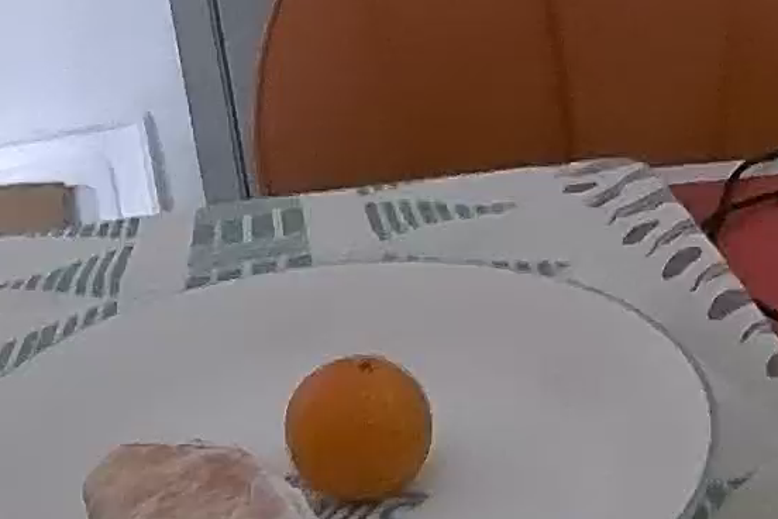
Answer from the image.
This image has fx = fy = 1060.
Which way should the gripper drift, right or left, to steer clear of the white plate @ <570, 415>?

left

If the image were rotated 180 degrees, which side would the white plate @ <570, 415> be on, left or right?

left

